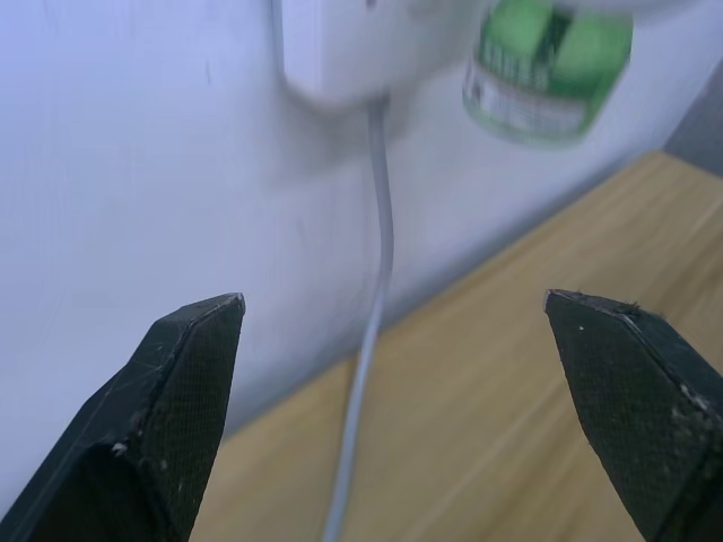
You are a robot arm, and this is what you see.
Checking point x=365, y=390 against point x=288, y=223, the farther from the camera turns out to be point x=365, y=390.
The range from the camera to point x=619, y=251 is 15 inches.
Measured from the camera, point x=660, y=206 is 17 inches away.
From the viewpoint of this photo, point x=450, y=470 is 10 inches away.
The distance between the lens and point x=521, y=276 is 14 inches.
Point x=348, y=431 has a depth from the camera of 10 inches.
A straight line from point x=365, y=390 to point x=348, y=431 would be 1 inch long.
